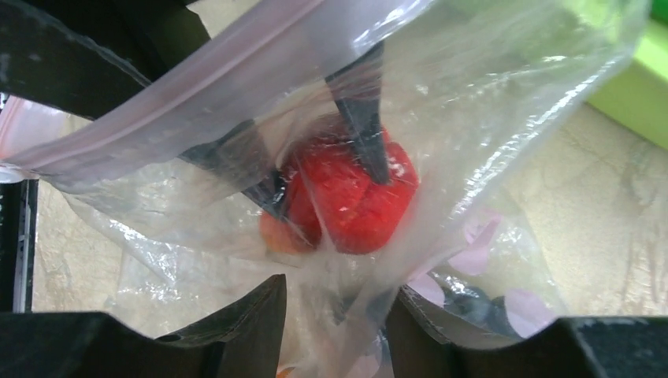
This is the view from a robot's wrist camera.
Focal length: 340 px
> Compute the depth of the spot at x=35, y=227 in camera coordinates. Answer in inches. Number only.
7.5
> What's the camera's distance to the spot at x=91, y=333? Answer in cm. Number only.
3.3
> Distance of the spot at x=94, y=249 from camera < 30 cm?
yes
